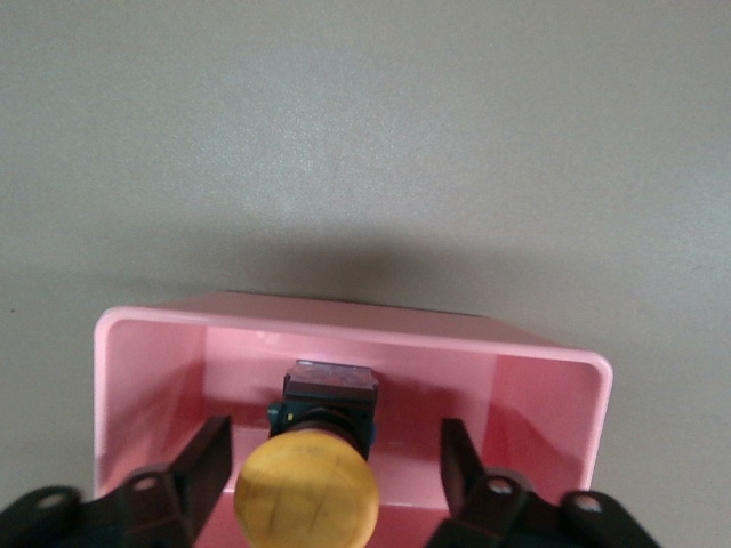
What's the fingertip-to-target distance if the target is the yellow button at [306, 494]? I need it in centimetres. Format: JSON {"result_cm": 5.3}
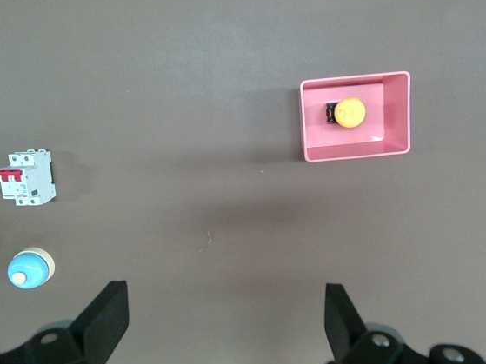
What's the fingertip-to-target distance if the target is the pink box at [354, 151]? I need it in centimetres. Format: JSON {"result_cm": 36.5}
